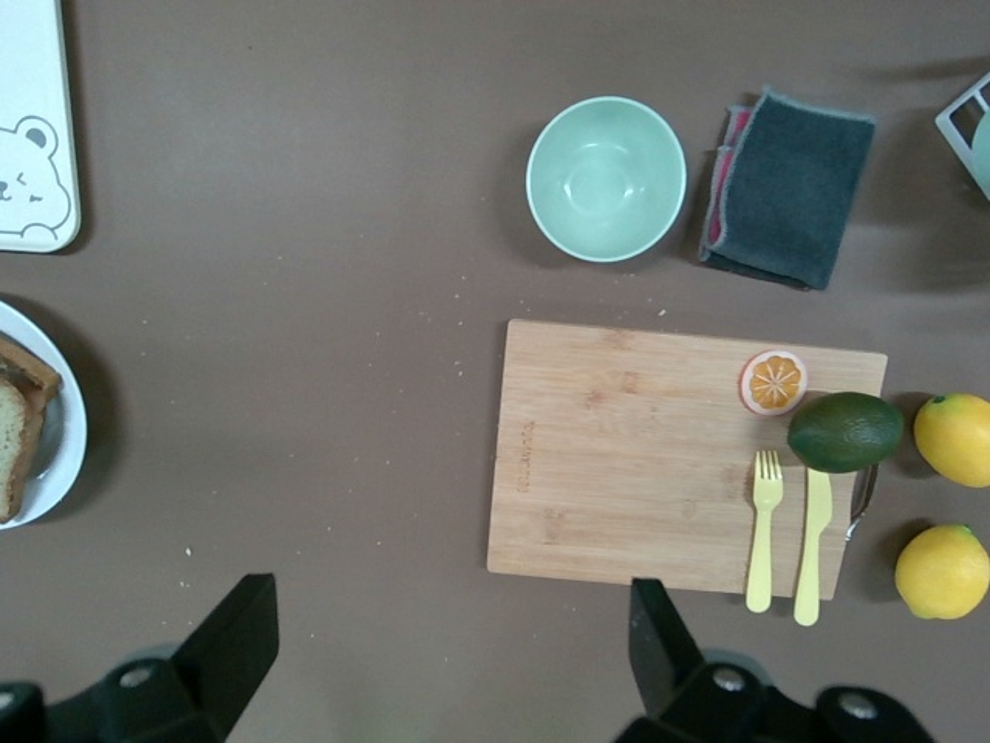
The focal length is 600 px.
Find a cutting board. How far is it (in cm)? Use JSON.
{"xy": [630, 440], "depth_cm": 53.0}
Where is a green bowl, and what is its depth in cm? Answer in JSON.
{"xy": [607, 174], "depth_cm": 48.5}
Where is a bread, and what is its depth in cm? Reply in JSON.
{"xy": [28, 383], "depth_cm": 50.1}
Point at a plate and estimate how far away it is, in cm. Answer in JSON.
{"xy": [56, 465], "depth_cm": 53.5}
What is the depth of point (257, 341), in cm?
53.5
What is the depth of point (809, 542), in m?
0.54
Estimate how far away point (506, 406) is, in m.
0.53
